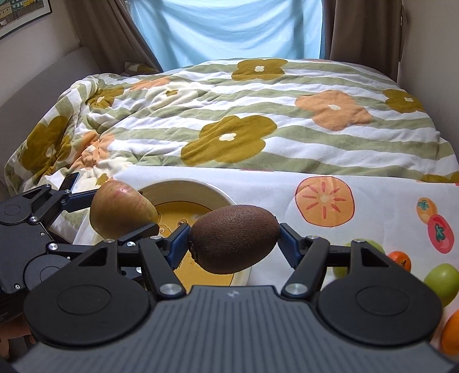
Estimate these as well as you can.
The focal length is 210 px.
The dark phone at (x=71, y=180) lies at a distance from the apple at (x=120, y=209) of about 71 cm.
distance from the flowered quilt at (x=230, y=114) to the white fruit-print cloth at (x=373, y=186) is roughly 57 cm
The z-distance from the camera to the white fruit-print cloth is 26 cm.
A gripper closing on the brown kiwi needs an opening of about 6 cm.
